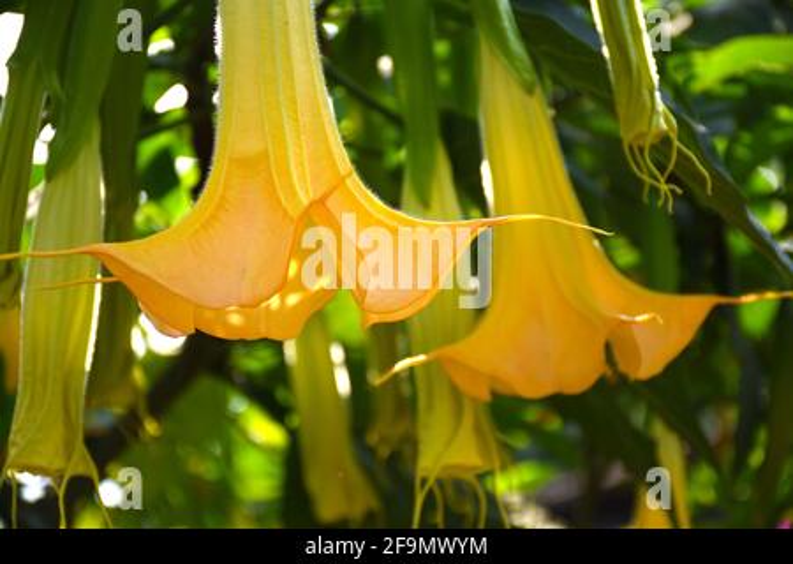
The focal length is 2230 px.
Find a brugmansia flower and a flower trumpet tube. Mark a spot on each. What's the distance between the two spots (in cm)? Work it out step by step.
Brugmansia flower: at (437, 400), depth ≈ 92.1 cm
Flower trumpet tube: at (326, 430), depth ≈ 107.7 cm
Difference in the image plane ≈ 5.6 cm
Depth difference = 107.7 − 92.1 = 15.6 cm
Total distance = √(difference in the image plane² + depth difference²) = √(5.6² + 15.6²) = 16.6 cm
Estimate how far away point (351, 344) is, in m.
1.38
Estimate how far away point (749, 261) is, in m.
1.28
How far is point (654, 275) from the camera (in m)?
1.09
